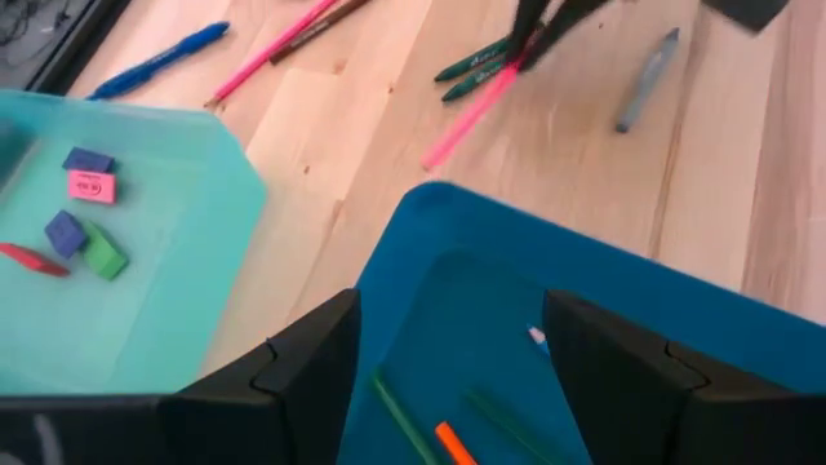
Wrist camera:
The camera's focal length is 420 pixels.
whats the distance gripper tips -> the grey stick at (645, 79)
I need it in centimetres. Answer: 24.4 centimeters
